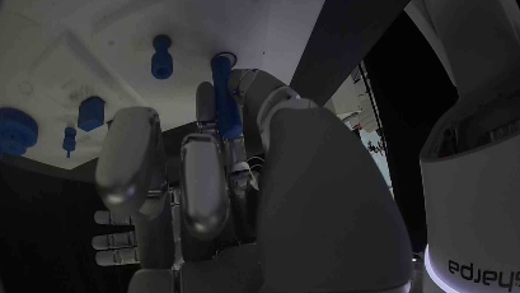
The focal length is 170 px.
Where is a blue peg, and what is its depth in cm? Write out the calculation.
Location: (159, 56)
Edges: (162, 35), (162, 79)
Size in pixels = 79 - 35 = 44 px
Actual size: about 2.4 cm
Depth = focal length * actual size / size in pixels = 170 * 2.4 / 44 = 9.3 cm
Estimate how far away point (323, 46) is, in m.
0.172
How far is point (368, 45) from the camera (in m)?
0.193
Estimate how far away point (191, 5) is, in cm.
8.0
